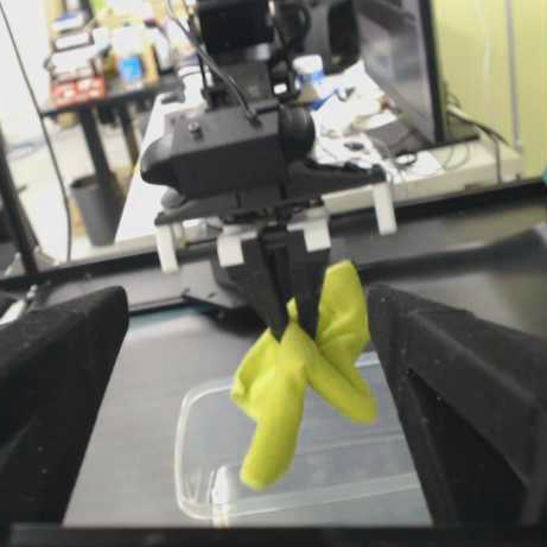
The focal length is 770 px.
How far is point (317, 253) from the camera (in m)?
0.462
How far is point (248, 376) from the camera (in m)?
0.405
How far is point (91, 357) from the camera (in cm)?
14.5
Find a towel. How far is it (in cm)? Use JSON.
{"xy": [301, 366], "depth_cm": 38.9}
